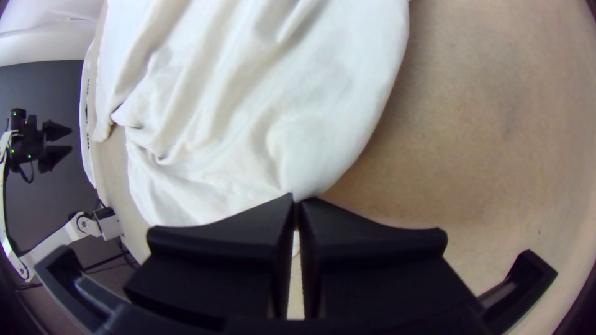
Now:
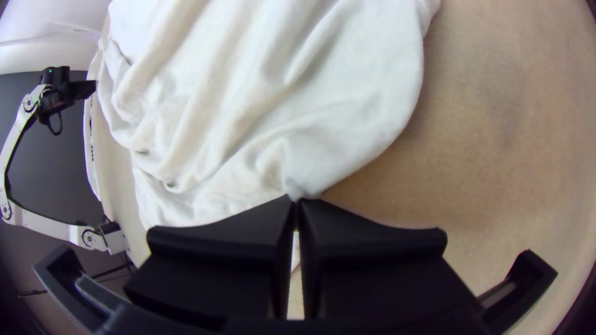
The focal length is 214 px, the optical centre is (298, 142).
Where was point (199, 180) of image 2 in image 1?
[191, 148]
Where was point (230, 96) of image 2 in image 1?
[223, 60]
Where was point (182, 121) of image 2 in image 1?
[177, 89]
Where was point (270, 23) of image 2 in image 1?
out of view
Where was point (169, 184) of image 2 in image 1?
[160, 156]
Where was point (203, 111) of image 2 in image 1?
[197, 77]
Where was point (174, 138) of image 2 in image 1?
[168, 106]
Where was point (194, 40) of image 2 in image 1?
[191, 12]
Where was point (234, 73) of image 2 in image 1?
[229, 38]
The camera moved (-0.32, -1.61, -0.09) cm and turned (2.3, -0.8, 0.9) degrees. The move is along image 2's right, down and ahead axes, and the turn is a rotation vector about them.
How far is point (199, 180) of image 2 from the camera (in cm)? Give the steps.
In image 1: (191, 148)
Lens distortion: too large to triangulate
Estimated depth ≈ 13.4 cm
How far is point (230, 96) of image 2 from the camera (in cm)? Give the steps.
In image 1: (223, 60)
Lens distortion: too large to triangulate
Estimated depth ≈ 11.4 cm
